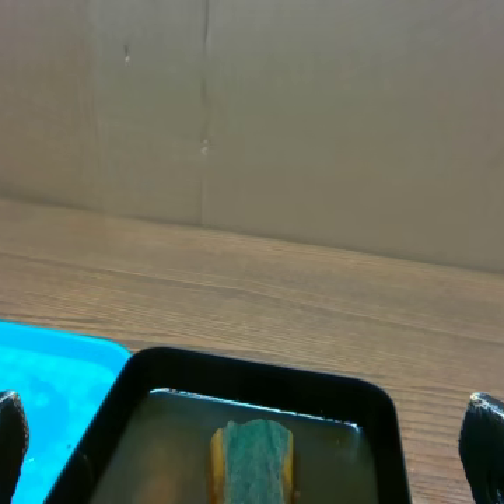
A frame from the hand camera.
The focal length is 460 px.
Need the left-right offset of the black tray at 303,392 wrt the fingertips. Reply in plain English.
Roughly 44 mm to the right for the black tray at 303,392.

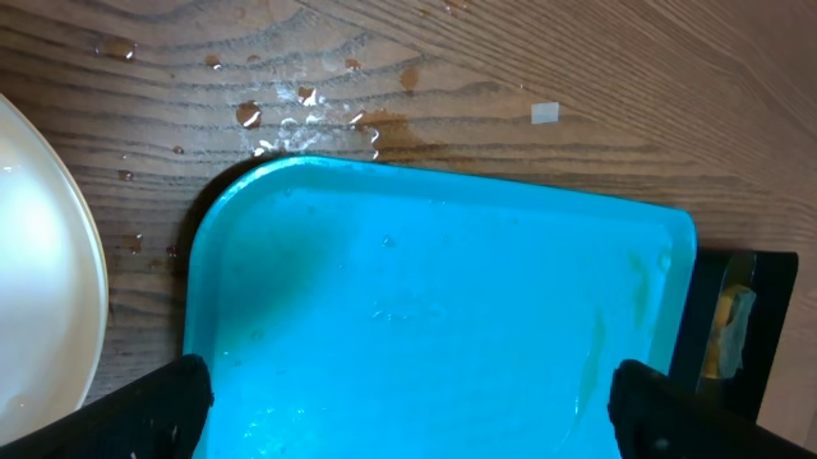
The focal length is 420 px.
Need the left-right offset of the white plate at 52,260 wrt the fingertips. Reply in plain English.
Roughly 123 mm to the left for the white plate at 52,260.

